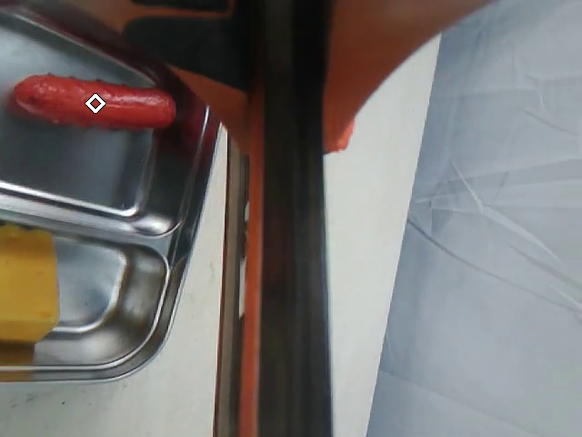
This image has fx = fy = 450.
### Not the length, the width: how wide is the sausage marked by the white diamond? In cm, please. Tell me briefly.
It's about 2.7 centimetres across.

